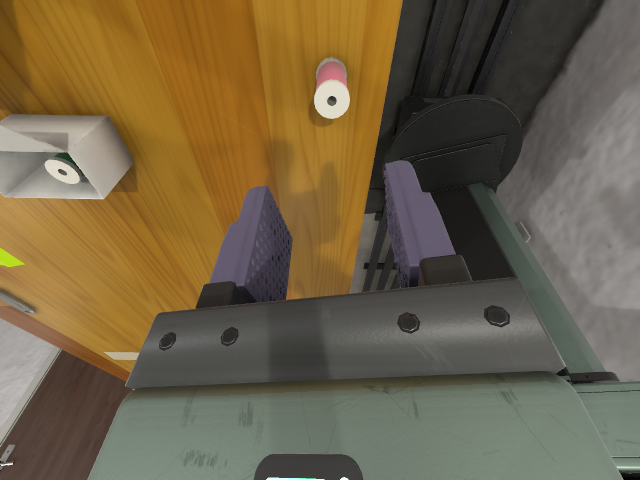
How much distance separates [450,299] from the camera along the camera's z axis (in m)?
0.06

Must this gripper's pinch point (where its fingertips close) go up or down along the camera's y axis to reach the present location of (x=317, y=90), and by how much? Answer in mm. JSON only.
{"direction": "up", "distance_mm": 94}

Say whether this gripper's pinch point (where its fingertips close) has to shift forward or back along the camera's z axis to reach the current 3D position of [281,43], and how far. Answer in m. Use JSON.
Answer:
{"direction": "forward", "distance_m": 0.095}

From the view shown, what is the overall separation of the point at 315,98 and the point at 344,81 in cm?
2.8

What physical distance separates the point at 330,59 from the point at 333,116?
0.06 meters

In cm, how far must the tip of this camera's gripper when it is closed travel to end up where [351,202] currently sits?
22.9

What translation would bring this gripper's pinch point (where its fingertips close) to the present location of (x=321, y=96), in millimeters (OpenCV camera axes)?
(-5, -91, 74)

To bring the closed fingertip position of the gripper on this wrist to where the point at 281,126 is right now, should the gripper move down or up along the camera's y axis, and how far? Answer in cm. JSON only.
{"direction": "up", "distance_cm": 10.0}

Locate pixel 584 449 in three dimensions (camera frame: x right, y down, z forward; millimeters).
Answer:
(40, 32, 41)

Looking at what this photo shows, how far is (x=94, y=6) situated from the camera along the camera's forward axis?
21.0cm

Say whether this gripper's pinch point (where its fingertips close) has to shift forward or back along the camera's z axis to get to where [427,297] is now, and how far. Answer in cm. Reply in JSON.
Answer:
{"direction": "back", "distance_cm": 6.7}

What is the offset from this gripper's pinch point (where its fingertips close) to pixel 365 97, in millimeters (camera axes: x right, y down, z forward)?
(37, -117, 126)

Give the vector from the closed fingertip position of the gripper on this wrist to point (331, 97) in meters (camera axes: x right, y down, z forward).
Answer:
(0.003, -0.098, 0.089)

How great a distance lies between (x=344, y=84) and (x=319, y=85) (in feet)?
0.06

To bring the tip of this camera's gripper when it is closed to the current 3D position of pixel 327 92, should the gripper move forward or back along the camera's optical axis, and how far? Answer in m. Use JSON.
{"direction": "forward", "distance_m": 0.071}

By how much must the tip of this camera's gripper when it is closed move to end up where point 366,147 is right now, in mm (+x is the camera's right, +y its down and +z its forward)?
(44, -84, 164)

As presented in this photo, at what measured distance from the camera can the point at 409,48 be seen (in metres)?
0.88

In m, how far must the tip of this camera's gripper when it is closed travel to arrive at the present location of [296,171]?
0.20

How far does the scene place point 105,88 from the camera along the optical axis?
255mm

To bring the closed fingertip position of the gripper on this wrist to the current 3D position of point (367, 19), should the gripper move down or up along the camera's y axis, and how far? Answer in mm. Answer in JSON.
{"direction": "up", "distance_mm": 155}
